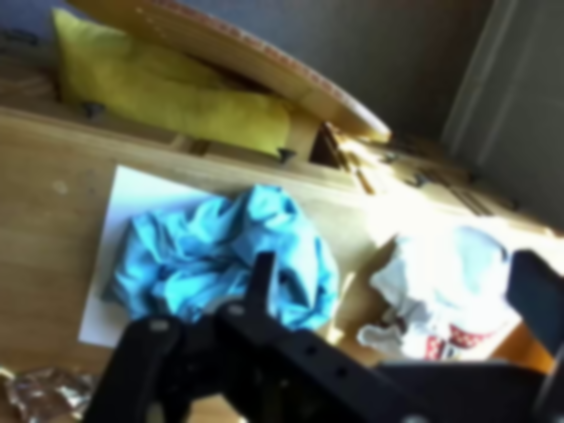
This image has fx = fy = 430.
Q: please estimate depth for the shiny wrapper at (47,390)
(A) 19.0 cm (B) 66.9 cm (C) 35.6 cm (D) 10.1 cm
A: B
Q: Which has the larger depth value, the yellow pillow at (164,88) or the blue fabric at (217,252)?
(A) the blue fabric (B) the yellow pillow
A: B
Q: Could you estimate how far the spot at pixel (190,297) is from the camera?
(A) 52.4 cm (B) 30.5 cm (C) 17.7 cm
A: A
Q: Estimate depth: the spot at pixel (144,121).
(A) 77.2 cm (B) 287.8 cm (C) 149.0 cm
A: A
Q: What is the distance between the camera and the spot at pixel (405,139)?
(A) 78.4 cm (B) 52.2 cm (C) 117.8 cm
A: C
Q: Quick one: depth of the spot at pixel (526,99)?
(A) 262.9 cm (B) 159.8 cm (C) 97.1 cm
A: C
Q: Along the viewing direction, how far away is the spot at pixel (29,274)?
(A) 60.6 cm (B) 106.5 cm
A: A
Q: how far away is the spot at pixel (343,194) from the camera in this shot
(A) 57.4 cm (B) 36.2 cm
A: A
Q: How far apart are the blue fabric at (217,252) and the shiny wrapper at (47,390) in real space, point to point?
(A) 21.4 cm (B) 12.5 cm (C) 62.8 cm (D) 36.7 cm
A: D
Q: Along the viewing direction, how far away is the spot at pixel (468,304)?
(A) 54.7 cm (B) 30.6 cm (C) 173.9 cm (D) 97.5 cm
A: A
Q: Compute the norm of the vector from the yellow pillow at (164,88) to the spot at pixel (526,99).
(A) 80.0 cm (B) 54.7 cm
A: A
